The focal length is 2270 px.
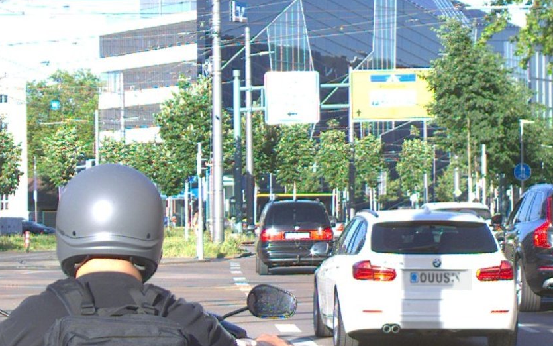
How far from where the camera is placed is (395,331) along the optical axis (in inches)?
849

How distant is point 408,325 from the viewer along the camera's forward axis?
21.5 meters

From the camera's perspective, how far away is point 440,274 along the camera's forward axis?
2163 centimetres

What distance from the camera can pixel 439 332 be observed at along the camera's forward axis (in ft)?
71.1

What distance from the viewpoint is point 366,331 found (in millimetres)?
22097

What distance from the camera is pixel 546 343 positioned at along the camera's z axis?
2466cm

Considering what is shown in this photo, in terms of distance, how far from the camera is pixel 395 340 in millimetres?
21531

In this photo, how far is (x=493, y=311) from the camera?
21517mm

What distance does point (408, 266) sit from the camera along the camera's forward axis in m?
21.6
